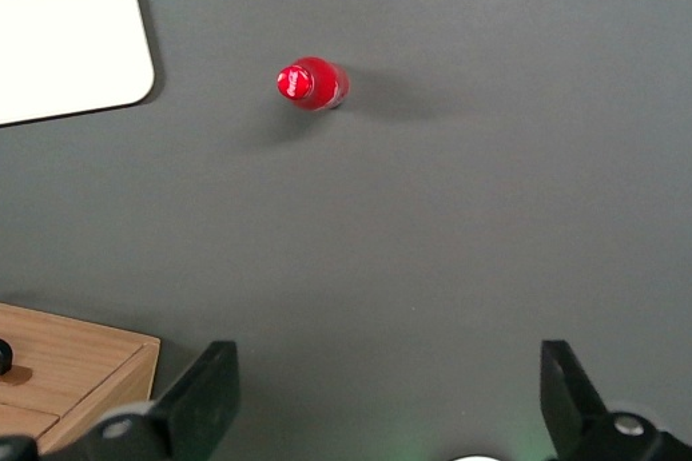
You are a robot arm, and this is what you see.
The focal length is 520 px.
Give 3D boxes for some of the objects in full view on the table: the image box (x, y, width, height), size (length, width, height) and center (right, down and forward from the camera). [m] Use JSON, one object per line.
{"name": "red bottle", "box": [277, 56, 73, 55], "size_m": [0.048, 0.048, 0.177], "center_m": [-0.024, -0.148, 0.523]}

